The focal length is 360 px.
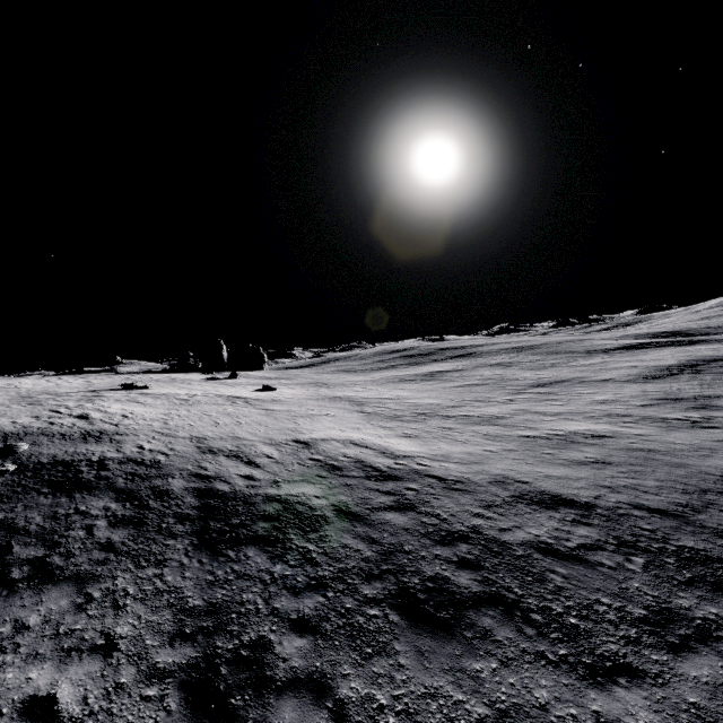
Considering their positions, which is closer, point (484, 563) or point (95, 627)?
point (95, 627)

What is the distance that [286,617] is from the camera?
24.7 ft

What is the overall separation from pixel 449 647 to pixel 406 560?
2431mm

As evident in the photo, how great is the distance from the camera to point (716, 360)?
3459 cm

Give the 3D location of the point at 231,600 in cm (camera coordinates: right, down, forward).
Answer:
(-287, 526, 795)

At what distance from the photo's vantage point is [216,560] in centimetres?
917

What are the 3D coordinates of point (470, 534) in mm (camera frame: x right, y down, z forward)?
(3042, 4838, 10086)

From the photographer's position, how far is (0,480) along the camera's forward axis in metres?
12.1

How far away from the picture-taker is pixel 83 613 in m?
7.44

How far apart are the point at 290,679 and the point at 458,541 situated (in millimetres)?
5276

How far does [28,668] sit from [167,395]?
25451mm

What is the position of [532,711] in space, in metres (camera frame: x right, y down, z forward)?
(2.69, 5.49, 5.68)

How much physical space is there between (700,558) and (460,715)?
24.0ft

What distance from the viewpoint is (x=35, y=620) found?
722cm

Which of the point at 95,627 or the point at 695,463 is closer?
the point at 95,627

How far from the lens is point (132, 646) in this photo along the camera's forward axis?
680cm

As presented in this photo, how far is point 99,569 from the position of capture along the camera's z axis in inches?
341

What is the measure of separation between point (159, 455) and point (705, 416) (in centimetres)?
2695

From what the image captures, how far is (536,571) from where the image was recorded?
8.64m

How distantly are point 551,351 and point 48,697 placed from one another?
67.4 metres

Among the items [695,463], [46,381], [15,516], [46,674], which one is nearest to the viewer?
[46,674]

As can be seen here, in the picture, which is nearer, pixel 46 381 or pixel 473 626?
pixel 473 626

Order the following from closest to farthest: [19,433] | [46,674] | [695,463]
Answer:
[46,674] → [695,463] → [19,433]
